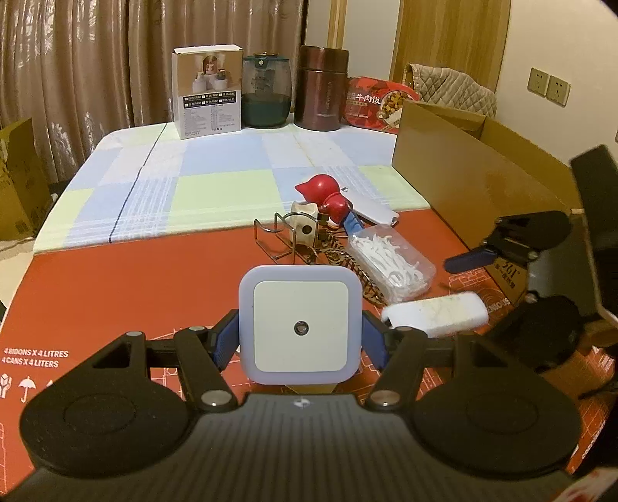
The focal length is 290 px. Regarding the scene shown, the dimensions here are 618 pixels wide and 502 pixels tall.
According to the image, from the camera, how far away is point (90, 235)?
29.0 centimetres

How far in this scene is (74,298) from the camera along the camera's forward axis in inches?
8.72

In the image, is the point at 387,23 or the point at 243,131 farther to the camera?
the point at 387,23

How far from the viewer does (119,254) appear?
27.6 cm

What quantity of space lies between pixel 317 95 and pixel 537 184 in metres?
0.480

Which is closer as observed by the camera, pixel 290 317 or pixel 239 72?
pixel 290 317

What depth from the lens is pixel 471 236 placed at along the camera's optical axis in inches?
12.69

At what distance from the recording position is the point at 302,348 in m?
0.136

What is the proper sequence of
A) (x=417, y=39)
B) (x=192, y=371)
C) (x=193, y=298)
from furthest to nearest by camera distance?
(x=417, y=39) → (x=193, y=298) → (x=192, y=371)

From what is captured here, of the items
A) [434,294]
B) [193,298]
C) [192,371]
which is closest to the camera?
[192,371]

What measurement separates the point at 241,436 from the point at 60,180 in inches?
73.01

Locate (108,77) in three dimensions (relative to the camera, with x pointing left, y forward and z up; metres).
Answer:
(0.959, 1.005, 0.838)

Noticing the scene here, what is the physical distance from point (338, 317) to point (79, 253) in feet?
1.025

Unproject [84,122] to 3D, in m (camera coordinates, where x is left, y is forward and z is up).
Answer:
(1.136, 1.084, 0.645)

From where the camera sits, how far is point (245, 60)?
0.497 metres

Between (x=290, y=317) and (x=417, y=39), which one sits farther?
(x=417, y=39)

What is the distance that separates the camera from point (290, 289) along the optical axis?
5.52 inches

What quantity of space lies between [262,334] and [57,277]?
274mm

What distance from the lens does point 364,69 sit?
79.8 cm

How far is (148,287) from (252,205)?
0.169 meters

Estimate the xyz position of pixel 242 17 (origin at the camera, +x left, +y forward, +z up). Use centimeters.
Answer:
(28.4, 103.7, 108.9)

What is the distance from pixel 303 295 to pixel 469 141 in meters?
0.296

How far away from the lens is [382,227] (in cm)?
30.9
